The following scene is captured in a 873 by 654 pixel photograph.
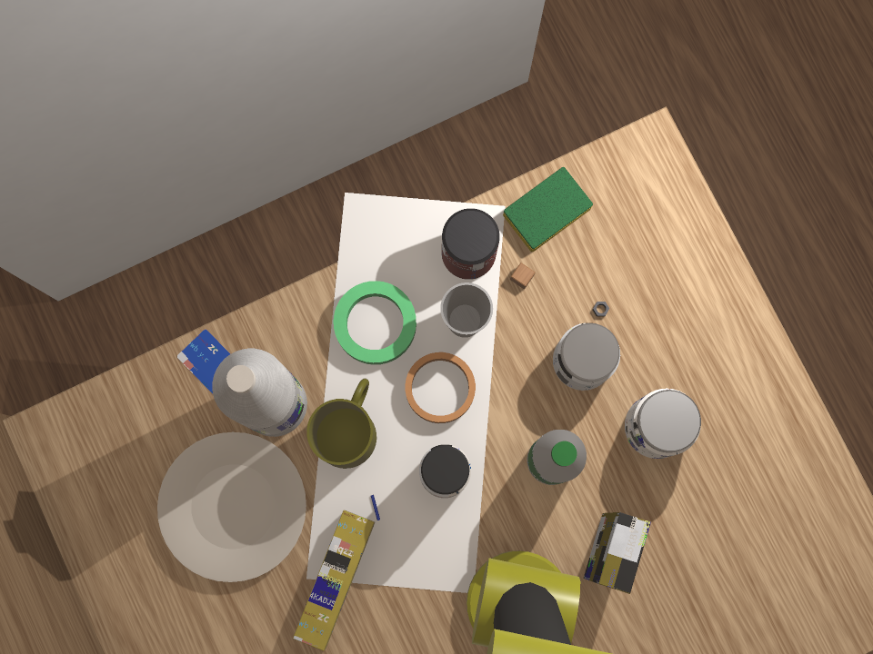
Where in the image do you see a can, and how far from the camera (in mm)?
(469, 243), 1668 mm

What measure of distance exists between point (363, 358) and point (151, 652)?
47.1cm

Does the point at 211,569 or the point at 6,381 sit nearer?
the point at 211,569

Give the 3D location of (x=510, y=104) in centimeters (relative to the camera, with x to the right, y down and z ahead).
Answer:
(14.7, -44.2, 260.3)

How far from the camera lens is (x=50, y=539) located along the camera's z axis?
1704 mm

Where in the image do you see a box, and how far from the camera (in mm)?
[617,550], 1560 mm

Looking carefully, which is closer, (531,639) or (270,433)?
(531,639)

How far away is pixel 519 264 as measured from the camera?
68.99 inches

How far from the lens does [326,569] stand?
5.506 ft

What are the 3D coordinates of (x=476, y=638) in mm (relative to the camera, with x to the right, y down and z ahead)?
(47, 365, 1534)

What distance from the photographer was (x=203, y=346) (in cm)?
175.8

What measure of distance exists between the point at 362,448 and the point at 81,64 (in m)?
0.607

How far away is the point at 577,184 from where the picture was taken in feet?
5.791

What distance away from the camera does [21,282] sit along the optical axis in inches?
100.32

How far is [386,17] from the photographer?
1.951 meters

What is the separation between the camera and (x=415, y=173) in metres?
2.582

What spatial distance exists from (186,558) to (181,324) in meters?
0.904

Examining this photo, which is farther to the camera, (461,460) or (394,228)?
(394,228)

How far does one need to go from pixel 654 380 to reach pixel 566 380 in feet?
0.424
